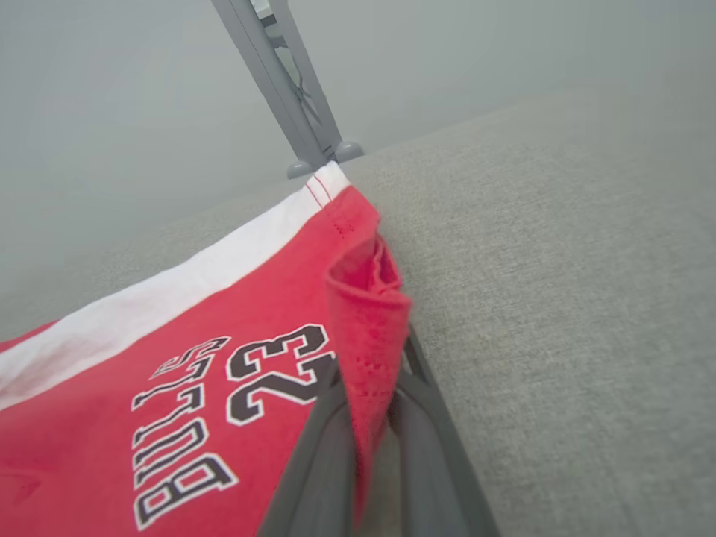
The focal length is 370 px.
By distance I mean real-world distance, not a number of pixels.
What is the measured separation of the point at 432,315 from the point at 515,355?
0.094 feet

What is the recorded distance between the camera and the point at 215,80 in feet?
1.498

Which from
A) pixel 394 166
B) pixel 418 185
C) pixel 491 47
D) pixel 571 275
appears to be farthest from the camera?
pixel 491 47

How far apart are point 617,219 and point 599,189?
0.056ft

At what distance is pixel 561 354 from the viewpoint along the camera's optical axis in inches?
3.71

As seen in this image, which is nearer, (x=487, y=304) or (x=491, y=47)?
(x=487, y=304)

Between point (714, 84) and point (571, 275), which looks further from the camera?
point (714, 84)

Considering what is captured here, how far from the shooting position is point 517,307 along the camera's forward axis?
0.356ft

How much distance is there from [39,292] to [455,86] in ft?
1.523

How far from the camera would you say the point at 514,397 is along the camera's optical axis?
0.299ft

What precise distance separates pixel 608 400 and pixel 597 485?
0.066ft

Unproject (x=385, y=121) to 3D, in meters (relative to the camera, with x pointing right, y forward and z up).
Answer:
(0.036, 0.494, 0.191)

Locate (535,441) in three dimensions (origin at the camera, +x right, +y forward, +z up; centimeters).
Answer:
(4.2, 8.3, -4.1)

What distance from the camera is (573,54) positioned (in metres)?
0.431

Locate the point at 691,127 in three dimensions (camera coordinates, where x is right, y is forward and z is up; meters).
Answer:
(0.126, 0.134, 0.054)

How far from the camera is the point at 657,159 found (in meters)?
0.129

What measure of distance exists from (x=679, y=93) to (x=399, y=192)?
0.410 ft

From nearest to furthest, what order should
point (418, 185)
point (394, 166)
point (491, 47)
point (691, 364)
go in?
point (691, 364)
point (418, 185)
point (394, 166)
point (491, 47)

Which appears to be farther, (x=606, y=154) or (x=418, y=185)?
(x=418, y=185)

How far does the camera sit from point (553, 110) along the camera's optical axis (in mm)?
177

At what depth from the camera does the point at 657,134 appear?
13.8 centimetres

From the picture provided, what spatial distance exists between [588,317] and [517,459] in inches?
1.76

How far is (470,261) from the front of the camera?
12.8 centimetres
